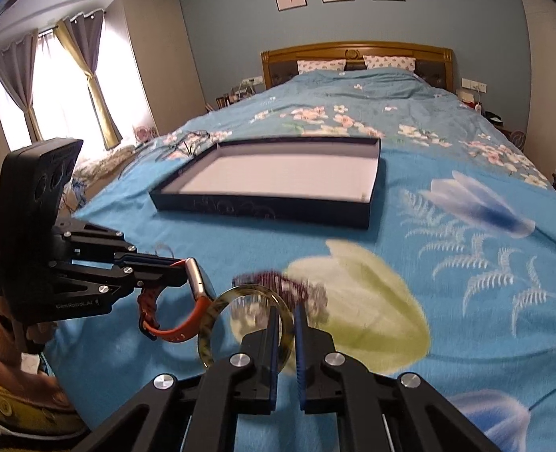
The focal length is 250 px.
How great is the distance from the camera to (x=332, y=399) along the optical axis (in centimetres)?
5.9

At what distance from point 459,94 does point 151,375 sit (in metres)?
2.514

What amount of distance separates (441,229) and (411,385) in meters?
0.191

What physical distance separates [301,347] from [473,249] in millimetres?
192

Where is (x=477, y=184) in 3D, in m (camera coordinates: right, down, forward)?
(0.268, -0.066, 0.248)

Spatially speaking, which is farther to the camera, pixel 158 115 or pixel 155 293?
pixel 158 115

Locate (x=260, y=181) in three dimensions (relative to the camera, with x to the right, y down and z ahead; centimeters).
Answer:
(-2.4, -6.1, 33.3)

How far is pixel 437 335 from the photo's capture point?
0.399 ft

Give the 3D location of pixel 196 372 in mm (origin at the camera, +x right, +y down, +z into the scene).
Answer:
(-56, 96, 136)

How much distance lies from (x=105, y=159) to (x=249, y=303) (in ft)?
7.851

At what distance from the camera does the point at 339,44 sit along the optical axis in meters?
1.716

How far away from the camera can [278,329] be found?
0.093 meters

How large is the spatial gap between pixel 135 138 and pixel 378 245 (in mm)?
2860

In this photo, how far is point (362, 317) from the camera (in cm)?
14.9

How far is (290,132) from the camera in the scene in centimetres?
63.7

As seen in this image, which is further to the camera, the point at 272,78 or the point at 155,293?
the point at 272,78

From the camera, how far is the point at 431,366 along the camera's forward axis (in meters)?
0.107

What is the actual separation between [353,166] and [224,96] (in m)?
2.516

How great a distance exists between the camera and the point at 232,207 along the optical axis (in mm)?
269

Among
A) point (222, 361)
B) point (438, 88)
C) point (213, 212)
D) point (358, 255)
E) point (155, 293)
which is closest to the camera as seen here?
point (222, 361)

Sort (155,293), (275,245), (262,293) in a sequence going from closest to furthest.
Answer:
(262,293) < (155,293) < (275,245)

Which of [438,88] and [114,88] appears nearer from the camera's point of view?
[438,88]

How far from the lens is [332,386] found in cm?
6.4
